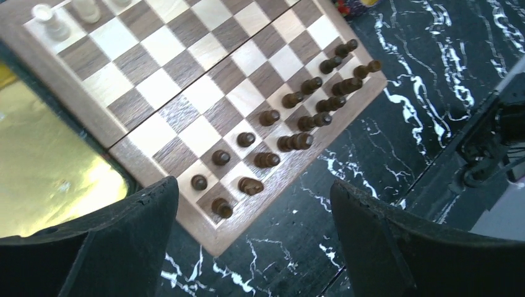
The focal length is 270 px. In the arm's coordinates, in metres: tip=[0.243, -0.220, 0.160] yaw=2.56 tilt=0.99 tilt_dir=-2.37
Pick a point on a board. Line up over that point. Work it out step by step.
Board: at (168, 74)
Spot straight below the gripper: (216, 177)
Gap right in the image ≈ -0.047 m
Gap up in the image ≈ 0.097 m
Image right, in the arm's axes = (cos(yaw), sin(yaw)) = (cos(2.56), sin(2.56)) = (-0.836, 0.549)
Image up, in the arm's axes = (-sin(yaw), cos(yaw)) = (-0.549, -0.836)
Move = gap right * image right + gap up * image up = -0.047 * (-0.836, 0.549) + 0.097 * (-0.549, -0.836) = (-0.014, -0.107) m
Goal = tip + move = (0.243, -0.220) + (-0.014, -0.107) = (0.229, -0.327) m
Length of the move = sqrt((-0.014)^2 + (-0.107)^2) = 0.108 m
Lined up before the move (within 0.02 m)? 0.108 >= 0.02, so no
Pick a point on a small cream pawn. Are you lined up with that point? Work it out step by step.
Small cream pawn: at (57, 29)
Spot straight below the gripper: (216, 177)
Gap right in the image ≈ -0.137 m
Gap up in the image ≈ 0.123 m
Image right, in the arm's axes = (cos(yaw), sin(yaw)) = (cos(2.56), sin(2.56)) = (-0.836, 0.549)
Image up, in the arm's axes = (-sin(yaw), cos(yaw)) = (-0.549, -0.836)
Move = gap right * image right + gap up * image up = -0.137 * (-0.836, 0.549) + 0.123 * (-0.549, -0.836) = (0.047, -0.178) m
Goal = tip + move = (0.243, -0.220) + (0.047, -0.178) = (0.290, -0.398) m
Length of the move = sqrt(0.047^2 + (-0.178)^2) = 0.184 m
Lined up (within 0.02 m)? 0.184 >= 0.02, so no
